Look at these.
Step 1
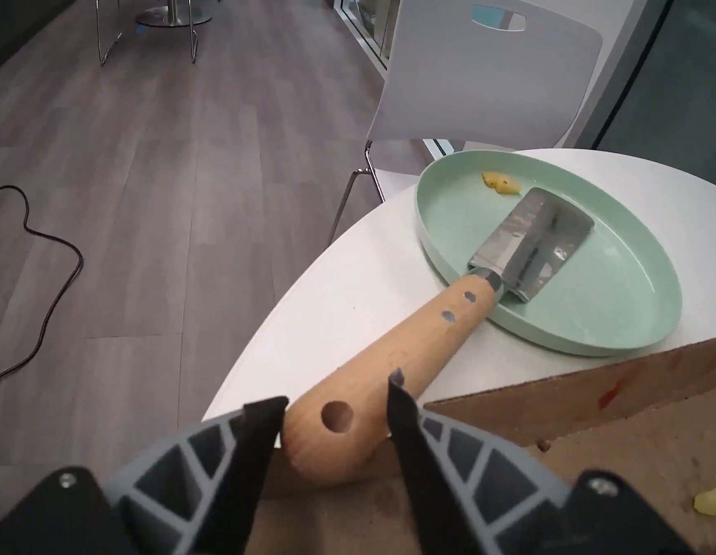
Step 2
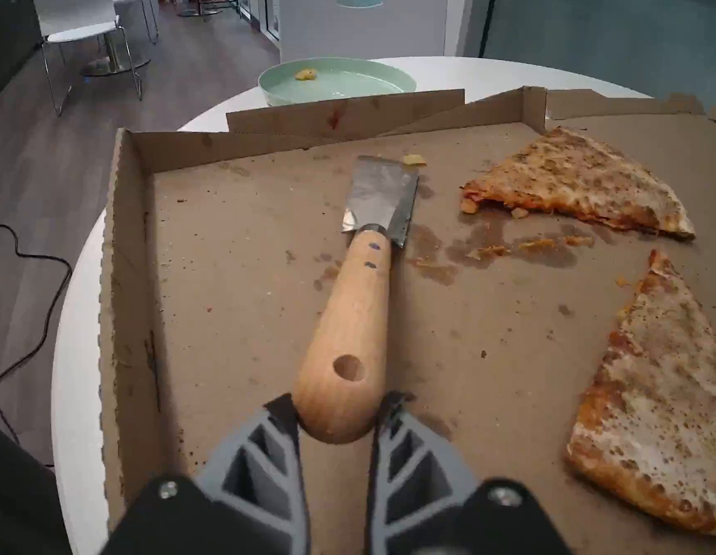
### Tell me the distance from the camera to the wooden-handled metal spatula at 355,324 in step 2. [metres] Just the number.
0.127

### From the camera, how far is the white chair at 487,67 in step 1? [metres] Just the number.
0.778

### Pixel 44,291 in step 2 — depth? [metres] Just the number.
1.224

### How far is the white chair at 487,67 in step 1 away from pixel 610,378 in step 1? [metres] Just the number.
0.776

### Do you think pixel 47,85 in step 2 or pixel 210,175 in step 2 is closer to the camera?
pixel 210,175 in step 2

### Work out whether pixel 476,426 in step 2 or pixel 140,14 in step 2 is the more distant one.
pixel 140,14 in step 2

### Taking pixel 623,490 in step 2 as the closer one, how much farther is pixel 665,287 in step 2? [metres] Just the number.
0.100

